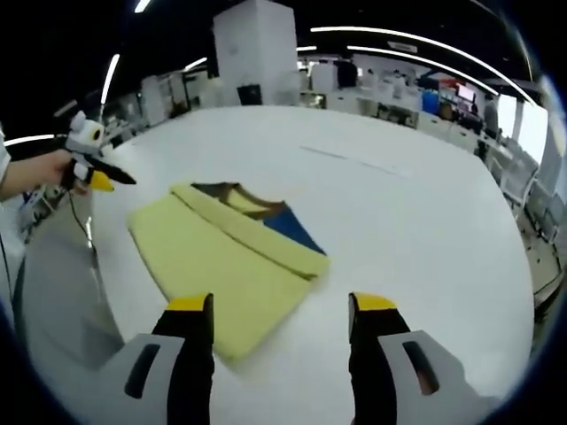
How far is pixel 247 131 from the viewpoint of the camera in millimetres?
690

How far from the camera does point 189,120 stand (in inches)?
46.76

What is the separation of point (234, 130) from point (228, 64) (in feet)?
9.395

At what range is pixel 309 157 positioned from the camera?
1.500 feet

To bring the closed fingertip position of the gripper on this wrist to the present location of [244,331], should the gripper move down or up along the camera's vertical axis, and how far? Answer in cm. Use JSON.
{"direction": "down", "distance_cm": 6.6}

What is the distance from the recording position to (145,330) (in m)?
0.153

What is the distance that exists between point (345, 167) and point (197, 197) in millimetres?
328

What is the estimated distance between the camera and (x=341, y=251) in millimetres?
236

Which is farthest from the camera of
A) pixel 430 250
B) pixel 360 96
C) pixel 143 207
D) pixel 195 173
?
pixel 360 96

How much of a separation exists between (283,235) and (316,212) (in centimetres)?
7.5

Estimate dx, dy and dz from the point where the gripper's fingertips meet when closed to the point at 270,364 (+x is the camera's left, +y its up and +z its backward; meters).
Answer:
(0.021, -0.089, -0.009)

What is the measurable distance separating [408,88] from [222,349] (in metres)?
2.551

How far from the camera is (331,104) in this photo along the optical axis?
2.011 meters

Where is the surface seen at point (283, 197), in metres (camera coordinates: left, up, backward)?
(-0.005, 0.029, -0.336)

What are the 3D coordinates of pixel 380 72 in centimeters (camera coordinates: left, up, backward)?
(-341.9, 482.9, -438.1)

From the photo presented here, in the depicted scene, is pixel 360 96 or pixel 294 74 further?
pixel 294 74

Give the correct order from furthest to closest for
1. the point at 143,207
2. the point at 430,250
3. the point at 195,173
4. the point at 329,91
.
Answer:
1. the point at 329,91
2. the point at 195,173
3. the point at 143,207
4. the point at 430,250

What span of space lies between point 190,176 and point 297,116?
63.6 cm

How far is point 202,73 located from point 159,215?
6.278 meters

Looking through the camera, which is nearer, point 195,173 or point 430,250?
point 430,250

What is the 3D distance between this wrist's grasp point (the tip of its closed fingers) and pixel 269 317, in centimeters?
7.3

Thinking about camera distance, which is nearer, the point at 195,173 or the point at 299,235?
the point at 299,235

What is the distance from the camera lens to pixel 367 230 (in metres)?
0.258

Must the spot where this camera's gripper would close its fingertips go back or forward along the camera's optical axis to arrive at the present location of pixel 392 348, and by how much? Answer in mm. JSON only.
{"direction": "back", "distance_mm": 76}

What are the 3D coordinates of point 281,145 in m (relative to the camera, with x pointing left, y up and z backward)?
(-0.002, 0.201, -0.534)

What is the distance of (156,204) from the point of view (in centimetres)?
35.0

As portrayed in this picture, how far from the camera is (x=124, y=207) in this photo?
36.7 centimetres
